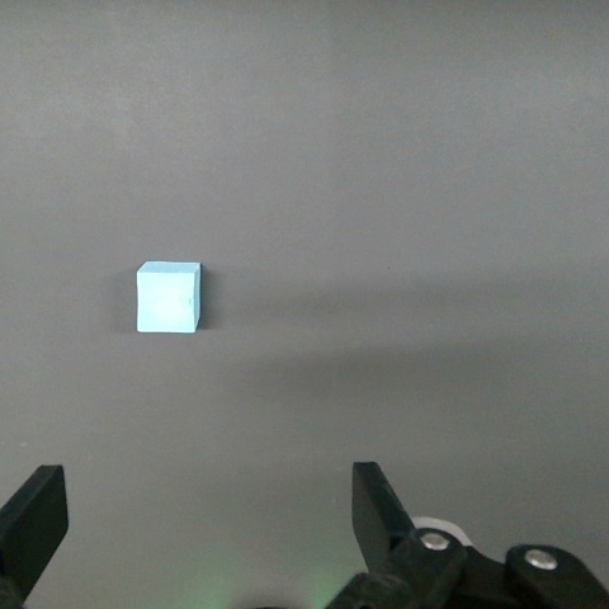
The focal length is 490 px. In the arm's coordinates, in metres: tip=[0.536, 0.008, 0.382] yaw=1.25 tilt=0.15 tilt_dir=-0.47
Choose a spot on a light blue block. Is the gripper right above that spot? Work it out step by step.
Light blue block: pixel (166, 284)
Spot straight below the gripper: (240, 283)
Error right in the picture ≈ -0.070 m
Error up in the picture ≈ 0.011 m
Picture right, in the arm's axes = (cos(yaw), sin(yaw)) = (cos(1.25), sin(1.25)) = (0.315, 0.949)
Picture up, in the arm's axes = (-sin(yaw), cos(yaw)) = (-0.949, 0.315)
Move = error right × picture right + error up × picture up = -0.070 × (0.315, 0.949) + 0.011 × (-0.949, 0.315) = (-0.032, -0.063) m
New position = tip + move = (0.536, 0.008) + (-0.032, -0.063) = (0.504, -0.055) m
Length of the move = √((-0.032)² + (-0.063)²) = 0.071 m
Lined up (within 0.02 m)? 0.071 ≥ 0.02, so no
